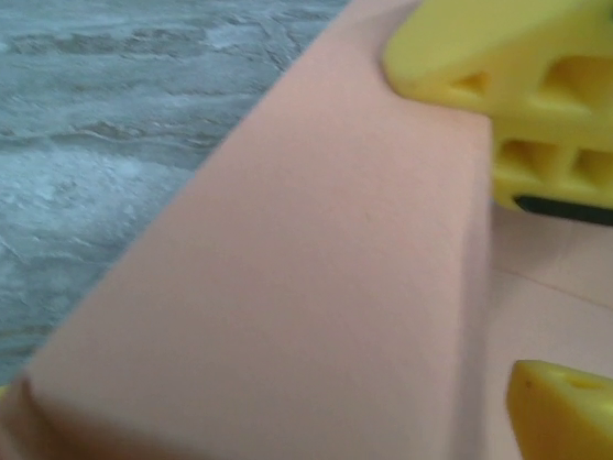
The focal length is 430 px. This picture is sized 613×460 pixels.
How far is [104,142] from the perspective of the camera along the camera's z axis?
208 millimetres

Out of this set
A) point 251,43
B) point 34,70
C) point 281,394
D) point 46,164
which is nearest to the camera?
point 281,394

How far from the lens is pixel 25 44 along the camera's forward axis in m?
0.256

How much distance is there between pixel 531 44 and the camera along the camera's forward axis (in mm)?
63

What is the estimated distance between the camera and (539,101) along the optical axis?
71mm

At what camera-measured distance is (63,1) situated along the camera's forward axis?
30.3cm

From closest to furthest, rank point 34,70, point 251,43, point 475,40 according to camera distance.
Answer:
point 475,40
point 34,70
point 251,43

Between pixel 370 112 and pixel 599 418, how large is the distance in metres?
0.060

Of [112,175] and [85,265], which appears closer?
[85,265]

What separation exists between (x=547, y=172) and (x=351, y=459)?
0.068 m

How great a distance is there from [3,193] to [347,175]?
171 mm

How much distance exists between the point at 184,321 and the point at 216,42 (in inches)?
11.47

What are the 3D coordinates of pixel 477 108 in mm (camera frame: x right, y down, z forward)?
(30, -21, 74)

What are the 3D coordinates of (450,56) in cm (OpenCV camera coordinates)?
(2.4, -2.9, 7.0)

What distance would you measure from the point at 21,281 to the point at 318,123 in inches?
5.21

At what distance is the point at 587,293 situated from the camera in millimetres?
176

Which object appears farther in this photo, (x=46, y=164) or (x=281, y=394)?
(x=46, y=164)

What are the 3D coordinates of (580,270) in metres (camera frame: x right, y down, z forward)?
(0.118, 0.017, 0.183)

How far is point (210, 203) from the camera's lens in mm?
63

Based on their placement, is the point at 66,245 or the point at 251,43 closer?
the point at 66,245

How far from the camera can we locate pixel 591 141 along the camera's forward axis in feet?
0.242

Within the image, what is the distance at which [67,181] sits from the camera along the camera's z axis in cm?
18.7

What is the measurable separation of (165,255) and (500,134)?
62 mm
